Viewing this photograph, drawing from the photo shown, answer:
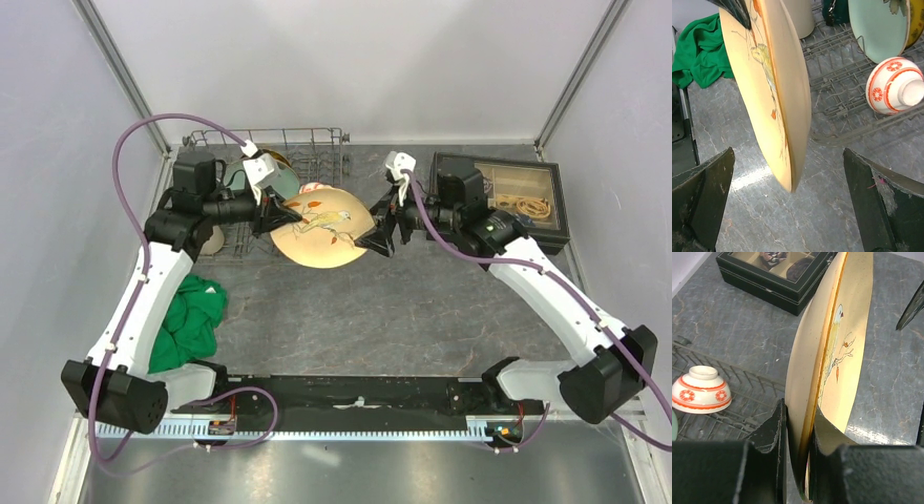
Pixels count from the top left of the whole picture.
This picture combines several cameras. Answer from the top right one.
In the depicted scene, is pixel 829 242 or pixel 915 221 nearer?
pixel 915 221

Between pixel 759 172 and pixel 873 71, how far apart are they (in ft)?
0.99

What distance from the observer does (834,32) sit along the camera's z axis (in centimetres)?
54.6

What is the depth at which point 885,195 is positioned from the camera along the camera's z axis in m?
0.09

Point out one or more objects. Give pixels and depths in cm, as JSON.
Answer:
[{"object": "bowl", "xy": [894, 86], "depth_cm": 36.4}, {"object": "green plate", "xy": [878, 29], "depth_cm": 43.6}]

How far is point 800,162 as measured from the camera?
4.90 inches

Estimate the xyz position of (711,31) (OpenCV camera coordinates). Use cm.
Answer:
(-22.6, -24.5, 52.3)

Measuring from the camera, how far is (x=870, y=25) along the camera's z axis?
459 millimetres

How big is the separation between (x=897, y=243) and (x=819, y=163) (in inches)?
13.68

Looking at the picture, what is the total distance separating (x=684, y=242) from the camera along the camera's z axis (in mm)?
79

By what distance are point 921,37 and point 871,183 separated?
0.54 metres

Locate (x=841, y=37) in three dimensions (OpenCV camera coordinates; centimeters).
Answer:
(11.2, -23.0, 53.6)

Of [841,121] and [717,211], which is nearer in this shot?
[717,211]

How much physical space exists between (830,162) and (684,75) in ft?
1.48

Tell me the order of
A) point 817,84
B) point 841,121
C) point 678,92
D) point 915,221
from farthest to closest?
point 678,92 > point 817,84 > point 841,121 > point 915,221

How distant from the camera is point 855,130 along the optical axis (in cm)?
43.7

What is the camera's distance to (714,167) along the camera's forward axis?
111 millimetres

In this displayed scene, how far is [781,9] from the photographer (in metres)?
0.09
